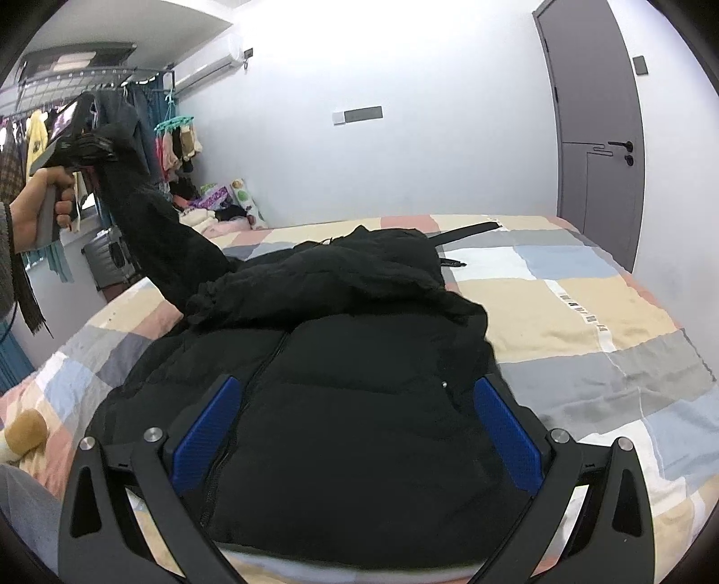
Q1. Depth of the surface at <252, 96> from the viewer? In m, please. Digits only.
A1. 1.57

Q2. Say whether the surface at <359, 164> sits closer to the lens than the surface at <209, 351> does. (yes/no)
A2. no

Q3. Between the black jacket at <360, 404> and the surface at <299, 141>, which is nearer the lens?
A3. black jacket at <360, 404>

Q4. how far is it the surface at <589, 238> to the patchwork bed at <584, 315>
In m, please. Digits only.
A4. 1.28

